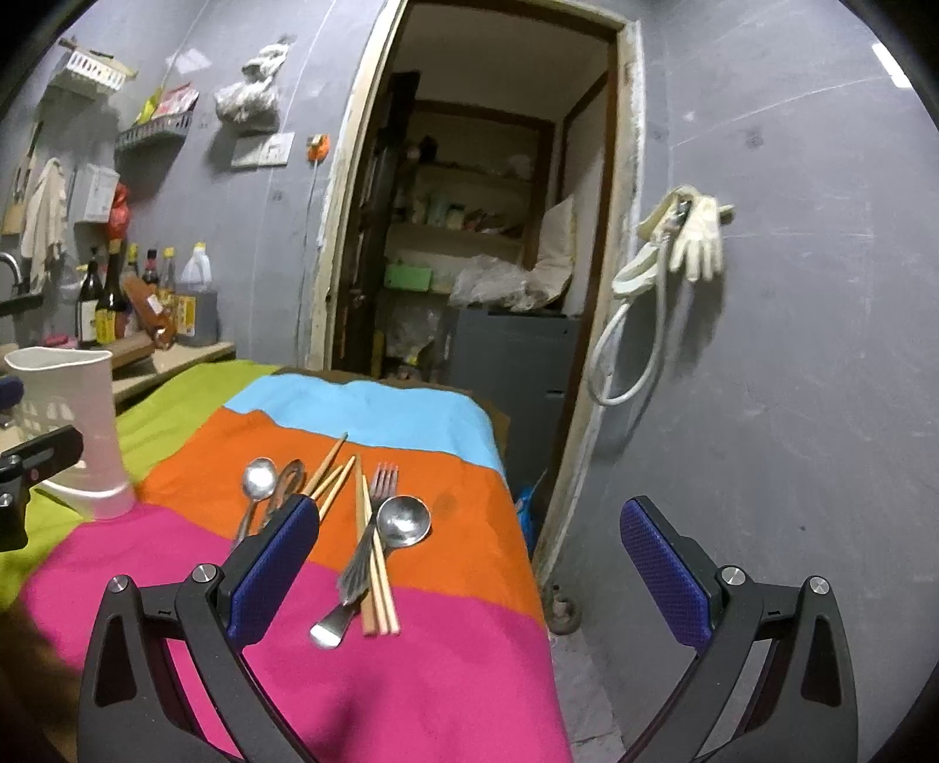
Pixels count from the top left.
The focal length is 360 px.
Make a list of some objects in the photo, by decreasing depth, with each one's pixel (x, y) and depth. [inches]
1. clear plastic bag: [485, 279]; 51.9 in
2. white hose: [596, 394]; 31.2 in
3. white glove: [698, 245]; 21.5 in
4. metal fork: [383, 485]; 12.9 in
5. metal spoon: [259, 479]; 10.9 in
6. metal spoon: [402, 521]; 10.6 in
7. wooden chopstick: [386, 596]; 7.7 in
8. wooden chopstick: [368, 611]; 7.1 in

